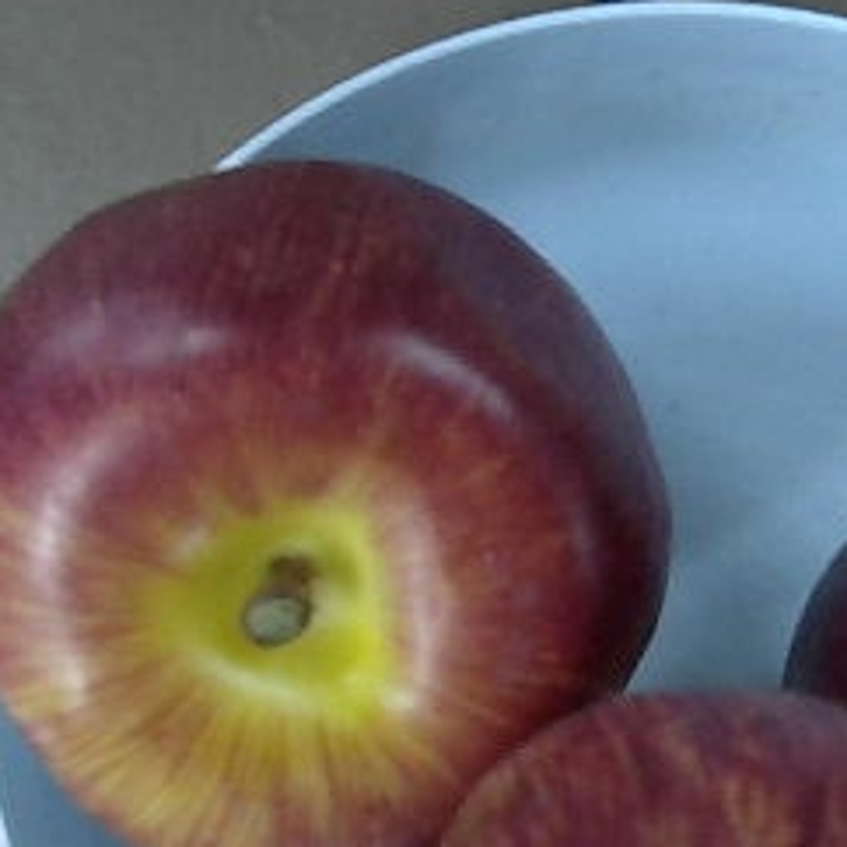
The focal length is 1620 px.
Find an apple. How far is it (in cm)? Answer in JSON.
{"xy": [309, 502], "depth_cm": 15.2}
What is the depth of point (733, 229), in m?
0.21
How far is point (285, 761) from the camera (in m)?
0.16
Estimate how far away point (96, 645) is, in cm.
15.6
